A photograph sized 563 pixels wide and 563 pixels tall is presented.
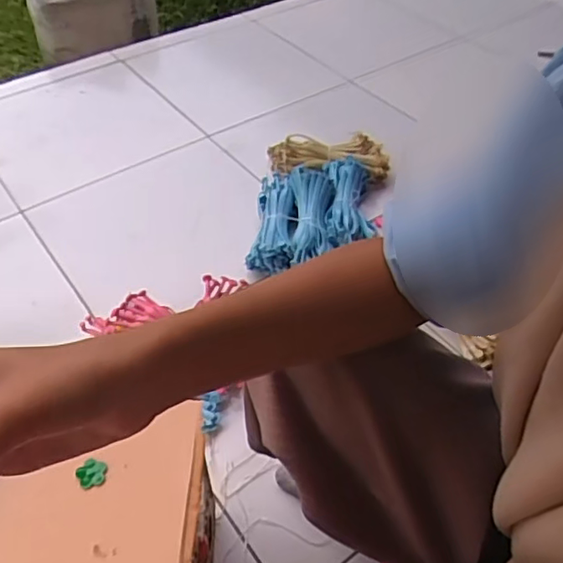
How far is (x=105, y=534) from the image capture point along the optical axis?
42.0cm

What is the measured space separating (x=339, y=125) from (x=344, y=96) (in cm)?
6.1

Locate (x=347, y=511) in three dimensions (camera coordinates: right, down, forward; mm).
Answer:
(50, 174, 434)

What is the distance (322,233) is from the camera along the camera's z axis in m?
0.894

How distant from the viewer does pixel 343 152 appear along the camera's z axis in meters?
1.038

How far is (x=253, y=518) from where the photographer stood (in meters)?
0.666

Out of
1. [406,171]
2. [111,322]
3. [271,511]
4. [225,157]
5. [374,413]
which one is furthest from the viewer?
[406,171]

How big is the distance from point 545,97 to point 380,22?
18.81 inches

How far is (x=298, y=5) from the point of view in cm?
148.4

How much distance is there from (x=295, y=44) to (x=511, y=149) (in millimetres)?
619

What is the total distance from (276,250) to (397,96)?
2.117 ft

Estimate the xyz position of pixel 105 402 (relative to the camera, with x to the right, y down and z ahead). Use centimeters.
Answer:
(-7.6, 5.2, 24.6)

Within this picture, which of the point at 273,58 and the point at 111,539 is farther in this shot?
the point at 273,58

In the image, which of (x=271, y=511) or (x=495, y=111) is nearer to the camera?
(x=271, y=511)

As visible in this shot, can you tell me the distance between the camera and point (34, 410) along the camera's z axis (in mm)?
227

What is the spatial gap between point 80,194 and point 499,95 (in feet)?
3.392

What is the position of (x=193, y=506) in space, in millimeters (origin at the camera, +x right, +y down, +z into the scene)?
(-67, 172, 437)

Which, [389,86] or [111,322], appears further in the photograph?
[389,86]

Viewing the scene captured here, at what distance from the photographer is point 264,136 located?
1159mm

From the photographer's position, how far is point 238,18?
1.425 metres

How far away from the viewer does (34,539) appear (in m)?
0.405

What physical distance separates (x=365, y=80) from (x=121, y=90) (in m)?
0.543

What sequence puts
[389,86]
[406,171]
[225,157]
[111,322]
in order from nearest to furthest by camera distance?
[111,322] → [225,157] → [389,86] → [406,171]
